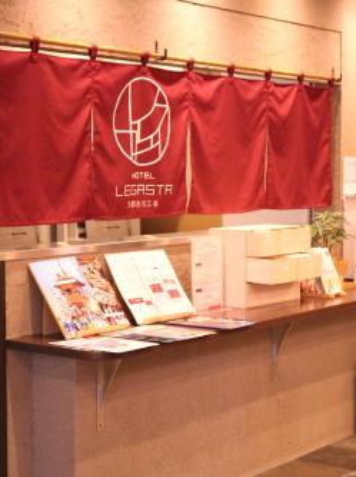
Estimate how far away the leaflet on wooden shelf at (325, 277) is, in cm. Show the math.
Opposite edges: (323, 247), (323, 296)
Real size ≈ 28.0 cm
Size in the image = 296 - 247 = 49 px
Focal length ≈ 950 px
Distance = focal length * real size / size in the image = 950 * 28.0 / 49 = 542.9 cm
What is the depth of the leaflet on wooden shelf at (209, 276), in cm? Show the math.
Opposite edges: (207, 233), (208, 309)
Real size ≈ 39.0 cm
Size in the image = sqrt((208 - 207)^2 + (309 - 233)^2) = 76 px
Distance = focal length * real size / size in the image = 950 * 39.0 / 76 = 487.5 cm
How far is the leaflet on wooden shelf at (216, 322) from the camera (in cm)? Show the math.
Opposite edges: (166, 321), (254, 323)
Real size ≈ 40.8 cm
Size in the image = sqrt((254 - 166)^2 + (323 - 321)^2) = 88 px
Distance = focal length * real size / size in the image = 950 * 40.8 / 88 = 440.5 cm
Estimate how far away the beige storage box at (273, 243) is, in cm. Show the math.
Opposite edges: (245, 241), (311, 240)
Real size ≈ 34.4 cm
Size in the image = sqrt((311 - 245)^2 + (241 - 240)^2) = 66 px
Distance = focal length * real size / size in the image = 950 * 34.4 / 66 = 495.2 cm
